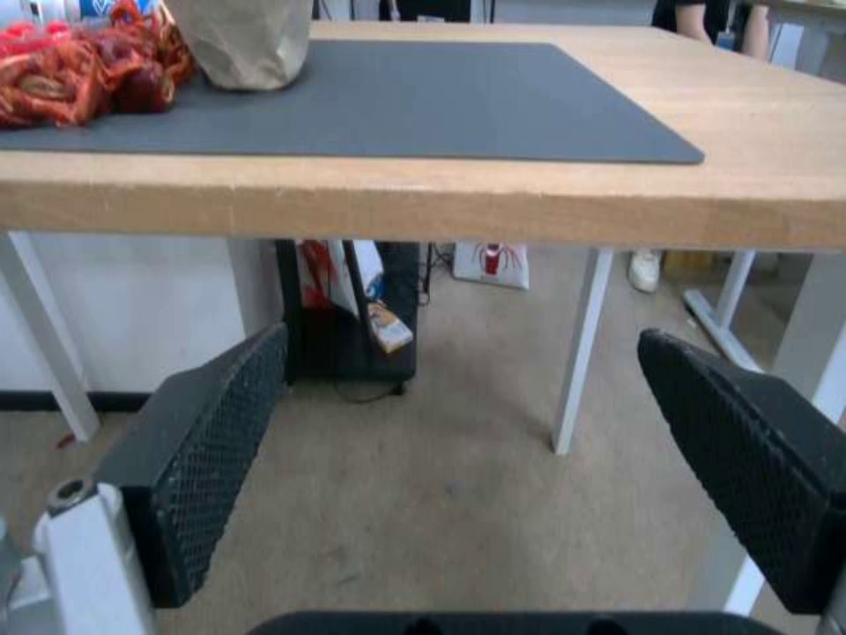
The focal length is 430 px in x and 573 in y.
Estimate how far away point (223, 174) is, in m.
0.215
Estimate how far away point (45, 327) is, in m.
0.971
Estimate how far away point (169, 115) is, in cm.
29.3
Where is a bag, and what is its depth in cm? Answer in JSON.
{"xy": [248, 45], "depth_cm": 31.2}
